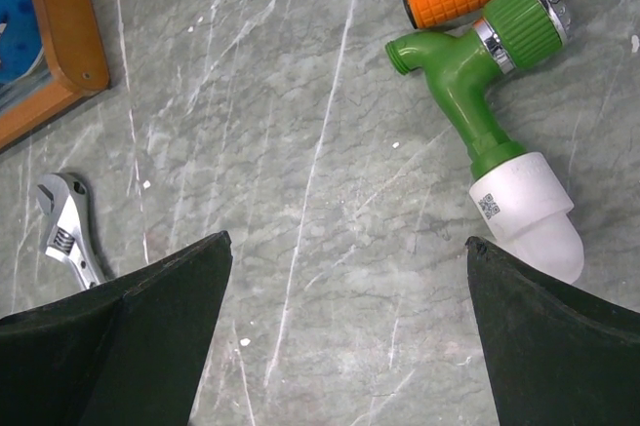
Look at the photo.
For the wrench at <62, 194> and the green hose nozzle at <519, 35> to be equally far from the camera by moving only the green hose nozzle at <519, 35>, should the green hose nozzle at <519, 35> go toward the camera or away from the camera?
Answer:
away from the camera
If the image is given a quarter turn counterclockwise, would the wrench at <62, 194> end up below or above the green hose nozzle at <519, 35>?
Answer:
below
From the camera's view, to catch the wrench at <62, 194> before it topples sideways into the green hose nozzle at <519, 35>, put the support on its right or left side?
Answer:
right
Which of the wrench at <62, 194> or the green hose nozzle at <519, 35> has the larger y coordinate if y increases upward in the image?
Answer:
the green hose nozzle
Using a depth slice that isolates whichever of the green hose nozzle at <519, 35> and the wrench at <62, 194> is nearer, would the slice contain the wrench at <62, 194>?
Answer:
no
